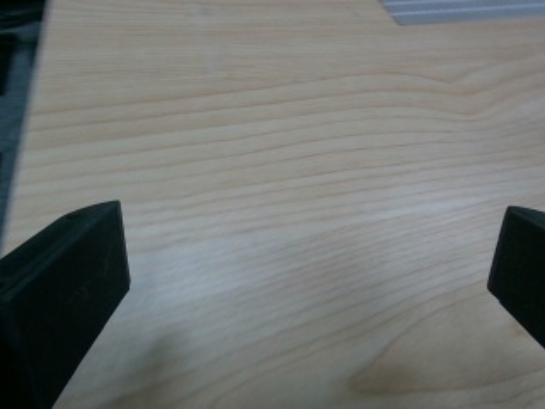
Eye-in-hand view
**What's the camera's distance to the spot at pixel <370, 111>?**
around 17.3 centimeters

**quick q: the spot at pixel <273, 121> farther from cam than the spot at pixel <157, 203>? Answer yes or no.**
yes

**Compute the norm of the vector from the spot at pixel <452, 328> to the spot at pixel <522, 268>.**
around 4.2 centimeters

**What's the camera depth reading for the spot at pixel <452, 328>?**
around 11.5 centimeters

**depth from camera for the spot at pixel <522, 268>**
around 8.1 centimeters

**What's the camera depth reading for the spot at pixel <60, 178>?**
around 14.0 centimeters

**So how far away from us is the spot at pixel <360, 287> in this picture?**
around 12.2 centimeters

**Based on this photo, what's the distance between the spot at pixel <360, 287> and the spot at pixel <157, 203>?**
around 7.8 centimeters

